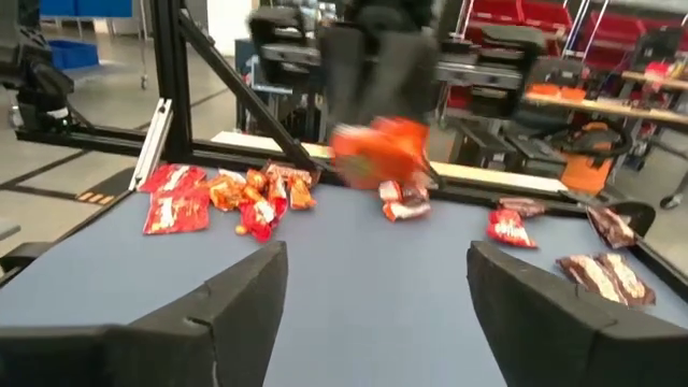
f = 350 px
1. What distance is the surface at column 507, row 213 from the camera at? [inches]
20.0 in
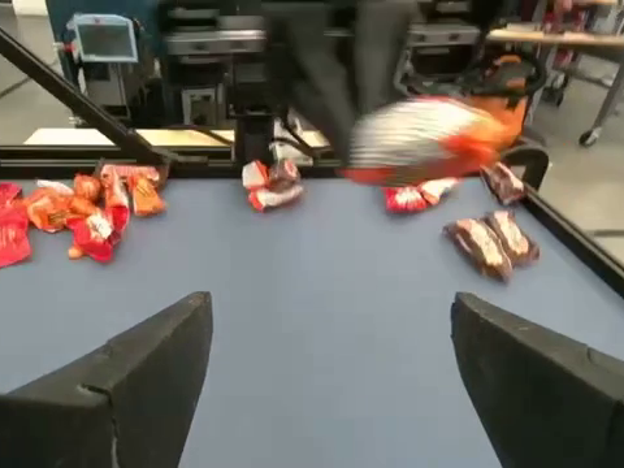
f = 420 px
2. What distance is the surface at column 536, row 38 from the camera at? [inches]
110.6 in
